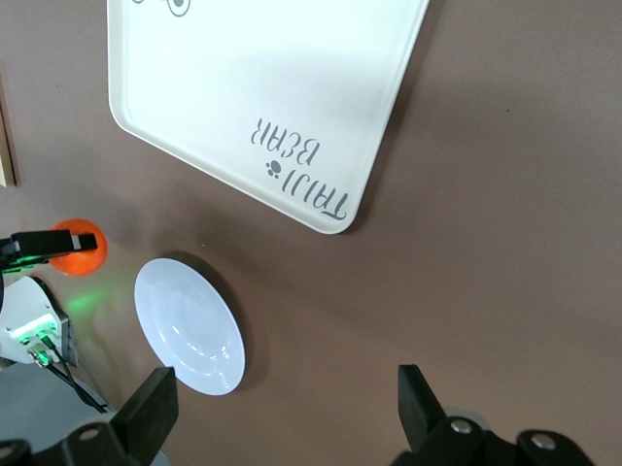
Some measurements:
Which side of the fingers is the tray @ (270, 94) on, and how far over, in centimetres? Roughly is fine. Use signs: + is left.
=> 3
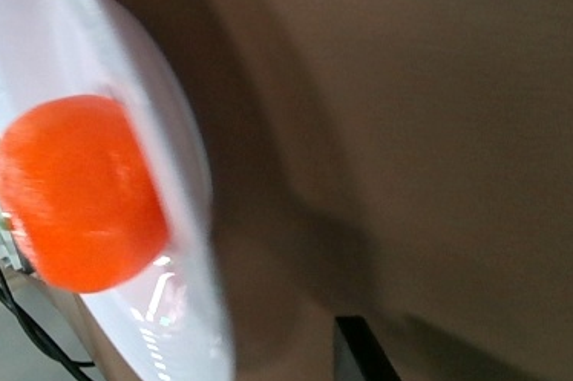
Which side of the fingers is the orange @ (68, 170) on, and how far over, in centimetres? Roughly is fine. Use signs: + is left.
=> 3
